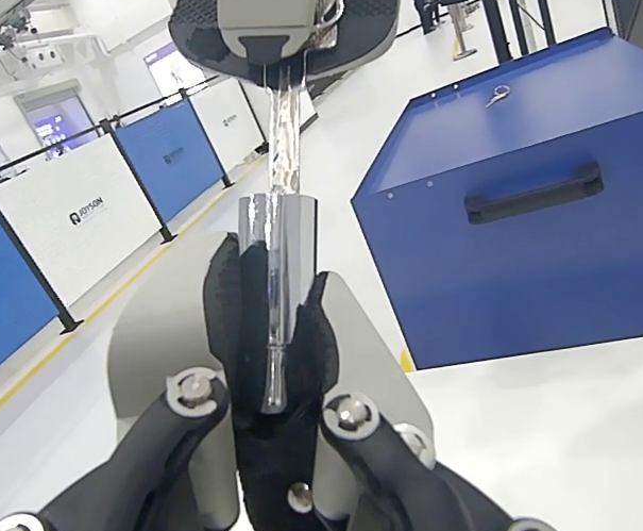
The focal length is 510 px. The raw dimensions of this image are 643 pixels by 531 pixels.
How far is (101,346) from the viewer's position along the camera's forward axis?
2.877 metres

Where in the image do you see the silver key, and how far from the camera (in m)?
(285, 133), 0.134 m

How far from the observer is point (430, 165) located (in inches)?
26.50

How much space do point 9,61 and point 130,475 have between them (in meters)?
7.398

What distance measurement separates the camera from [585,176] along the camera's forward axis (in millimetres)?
555

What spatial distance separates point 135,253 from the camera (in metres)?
4.312

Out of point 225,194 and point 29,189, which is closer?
point 29,189

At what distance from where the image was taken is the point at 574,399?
0.518 metres

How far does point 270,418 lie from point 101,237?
4098 mm

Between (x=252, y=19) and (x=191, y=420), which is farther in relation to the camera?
(x=252, y=19)

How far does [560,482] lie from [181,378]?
45.6cm

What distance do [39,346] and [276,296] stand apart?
3.663m

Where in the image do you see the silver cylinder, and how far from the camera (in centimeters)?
(280, 239), 11.8 centimeters

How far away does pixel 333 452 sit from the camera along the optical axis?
86mm

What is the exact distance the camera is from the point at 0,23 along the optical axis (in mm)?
5619

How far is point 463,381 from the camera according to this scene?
604mm

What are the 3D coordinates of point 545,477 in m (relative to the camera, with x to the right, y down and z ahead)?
(0.198, 0.186, 0.453)

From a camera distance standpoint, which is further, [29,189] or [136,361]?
[29,189]

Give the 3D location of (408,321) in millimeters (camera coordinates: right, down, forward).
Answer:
(120, 78, 714)
